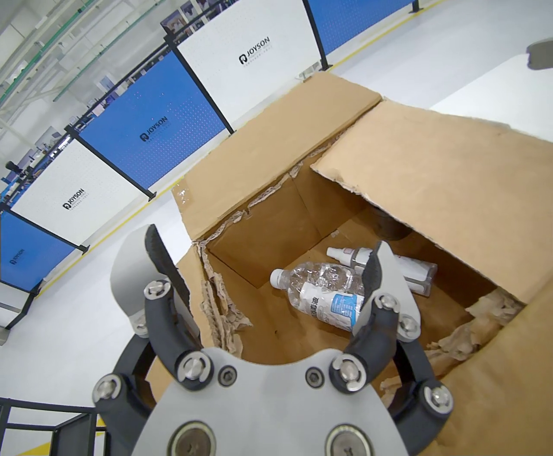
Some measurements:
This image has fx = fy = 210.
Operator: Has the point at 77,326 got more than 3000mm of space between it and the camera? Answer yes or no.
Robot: No
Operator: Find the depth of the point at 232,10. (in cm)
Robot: 189.6cm
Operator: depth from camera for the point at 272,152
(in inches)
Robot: 11.0in
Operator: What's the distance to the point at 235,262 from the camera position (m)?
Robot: 0.314m
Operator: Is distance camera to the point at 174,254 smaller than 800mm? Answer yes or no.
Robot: No
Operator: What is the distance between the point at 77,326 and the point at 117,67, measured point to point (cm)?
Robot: 448.4cm
